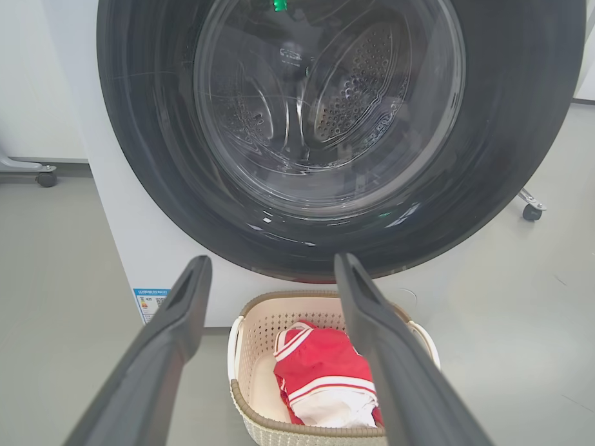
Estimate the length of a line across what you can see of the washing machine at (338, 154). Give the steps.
Real size ≈ 49.9 cm
Opposite edges: (87, 154), (545, 154)
Size in pixels = 545 − 87 = 458 px
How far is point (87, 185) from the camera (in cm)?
100.4
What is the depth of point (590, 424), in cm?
48.6
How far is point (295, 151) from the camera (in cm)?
43.7
